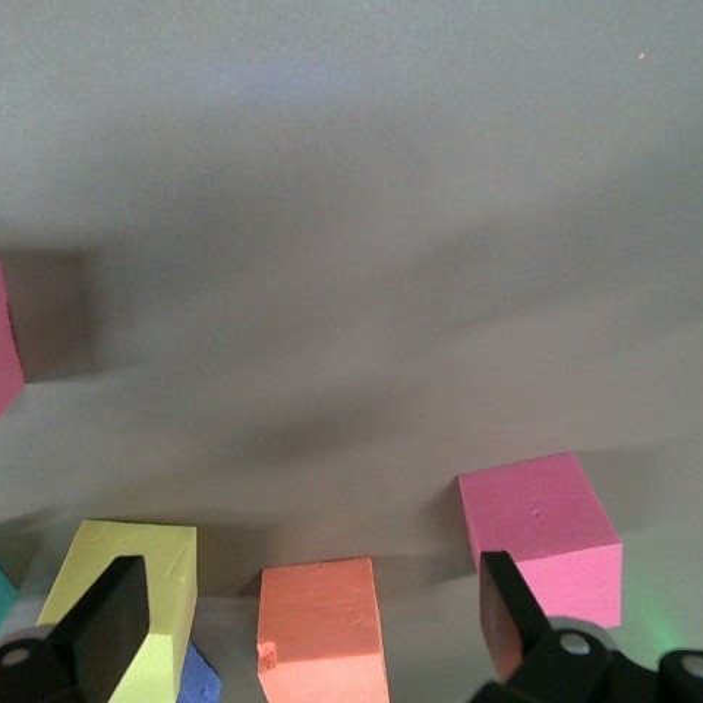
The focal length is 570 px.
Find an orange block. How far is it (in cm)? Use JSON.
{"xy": [321, 651], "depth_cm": 27.6}
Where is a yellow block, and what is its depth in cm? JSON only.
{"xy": [167, 548], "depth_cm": 29.0}
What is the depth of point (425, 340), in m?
0.253
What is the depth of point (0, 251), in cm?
22.5
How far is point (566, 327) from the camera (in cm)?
25.3
